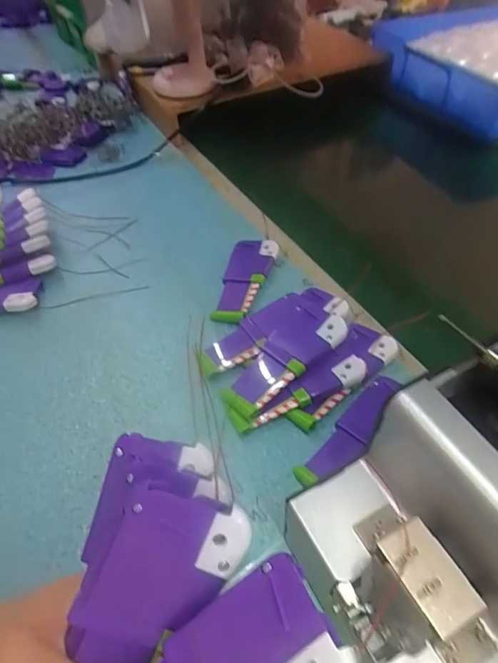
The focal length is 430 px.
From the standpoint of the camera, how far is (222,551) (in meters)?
0.178

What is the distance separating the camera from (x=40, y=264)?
476mm

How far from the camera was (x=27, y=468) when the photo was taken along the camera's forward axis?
34.8 cm

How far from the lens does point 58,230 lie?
51.2 cm

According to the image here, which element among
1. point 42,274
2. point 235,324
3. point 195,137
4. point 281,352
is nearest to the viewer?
point 281,352

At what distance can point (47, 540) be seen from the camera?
1.014ft

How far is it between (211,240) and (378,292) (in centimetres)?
56.7

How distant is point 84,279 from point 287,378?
27.3 centimetres

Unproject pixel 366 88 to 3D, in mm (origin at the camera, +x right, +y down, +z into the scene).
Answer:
(273, -567, 996)

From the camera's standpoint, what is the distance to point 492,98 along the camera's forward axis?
0.727m

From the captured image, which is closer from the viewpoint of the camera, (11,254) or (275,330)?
(275,330)

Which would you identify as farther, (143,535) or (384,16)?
(384,16)

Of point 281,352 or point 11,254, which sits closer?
point 281,352

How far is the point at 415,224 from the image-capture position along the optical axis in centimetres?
91.0

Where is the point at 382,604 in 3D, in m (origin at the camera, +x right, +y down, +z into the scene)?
(0.062, 0.127, 0.199)

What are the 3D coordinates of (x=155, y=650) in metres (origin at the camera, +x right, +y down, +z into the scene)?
(-0.038, 0.132, 0.176)

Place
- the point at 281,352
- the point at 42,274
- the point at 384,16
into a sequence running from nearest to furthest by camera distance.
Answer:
1. the point at 281,352
2. the point at 42,274
3. the point at 384,16

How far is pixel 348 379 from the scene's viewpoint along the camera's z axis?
36.7cm

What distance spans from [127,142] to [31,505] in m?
0.602

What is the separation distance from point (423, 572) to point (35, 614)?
0.579 ft

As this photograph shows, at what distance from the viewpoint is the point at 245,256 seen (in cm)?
49.6

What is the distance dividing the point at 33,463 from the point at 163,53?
82.3 cm

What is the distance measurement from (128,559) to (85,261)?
39.4 centimetres
